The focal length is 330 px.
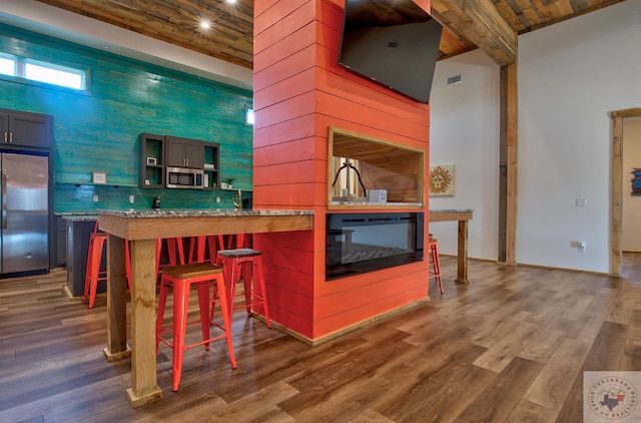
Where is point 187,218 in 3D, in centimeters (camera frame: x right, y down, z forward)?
(-72, 4, 177)

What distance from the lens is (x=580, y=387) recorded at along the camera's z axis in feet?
6.06

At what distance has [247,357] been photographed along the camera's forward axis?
220cm

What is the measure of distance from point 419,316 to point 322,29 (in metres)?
2.54

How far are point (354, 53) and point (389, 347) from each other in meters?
2.20

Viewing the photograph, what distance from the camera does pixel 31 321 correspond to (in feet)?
9.14

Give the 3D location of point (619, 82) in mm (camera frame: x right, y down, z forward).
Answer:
(4251, -1830, 4672)

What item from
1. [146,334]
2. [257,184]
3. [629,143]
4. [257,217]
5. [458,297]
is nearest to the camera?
[146,334]

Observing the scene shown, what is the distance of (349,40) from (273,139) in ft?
3.10

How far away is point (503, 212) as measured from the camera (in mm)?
5691

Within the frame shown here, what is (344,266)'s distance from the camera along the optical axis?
2627 millimetres

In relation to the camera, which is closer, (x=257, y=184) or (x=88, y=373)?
(x=88, y=373)

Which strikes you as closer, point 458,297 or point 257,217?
point 257,217

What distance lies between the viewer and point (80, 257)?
3.50m

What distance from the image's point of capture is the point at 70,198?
5.30m

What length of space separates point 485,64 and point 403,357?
5.73 meters

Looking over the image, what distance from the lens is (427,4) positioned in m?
3.32

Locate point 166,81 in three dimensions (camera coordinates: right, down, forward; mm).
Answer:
(-2926, -2469, 6254)

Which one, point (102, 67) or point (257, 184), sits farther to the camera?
point (102, 67)

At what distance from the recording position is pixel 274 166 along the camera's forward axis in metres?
2.73

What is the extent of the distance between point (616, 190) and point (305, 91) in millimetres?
4911

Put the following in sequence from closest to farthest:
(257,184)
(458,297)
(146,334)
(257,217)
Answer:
(146,334)
(257,217)
(257,184)
(458,297)

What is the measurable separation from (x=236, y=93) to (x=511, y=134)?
550 cm
